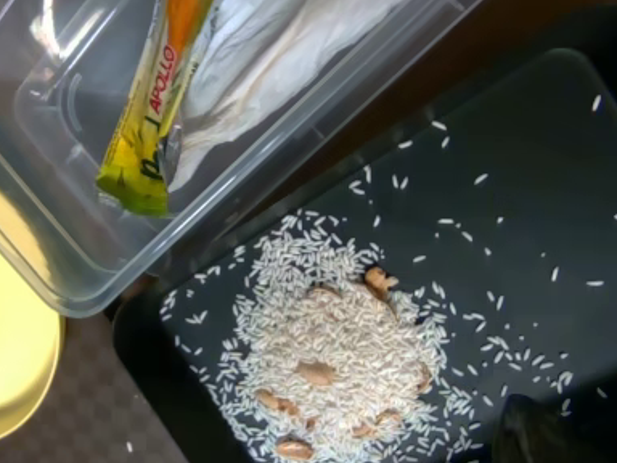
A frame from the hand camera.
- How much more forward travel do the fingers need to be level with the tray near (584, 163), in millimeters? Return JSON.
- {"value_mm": 157}
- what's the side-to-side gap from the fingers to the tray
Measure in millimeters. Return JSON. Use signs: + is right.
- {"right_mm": 158}
